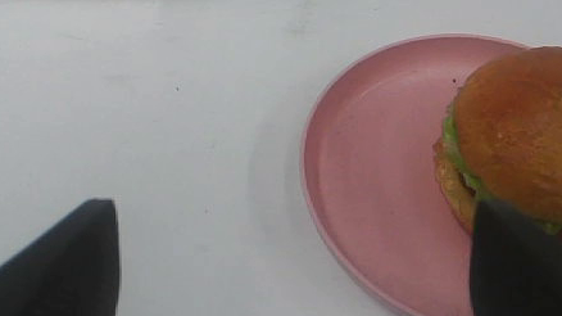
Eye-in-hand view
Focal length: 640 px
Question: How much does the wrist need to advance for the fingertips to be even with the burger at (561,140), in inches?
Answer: around 6.8 inches

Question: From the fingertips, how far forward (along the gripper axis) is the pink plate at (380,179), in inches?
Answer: around 10.0 inches

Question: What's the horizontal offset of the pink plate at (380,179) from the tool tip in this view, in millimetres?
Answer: right: 58 millimetres

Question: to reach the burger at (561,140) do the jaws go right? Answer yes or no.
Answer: yes

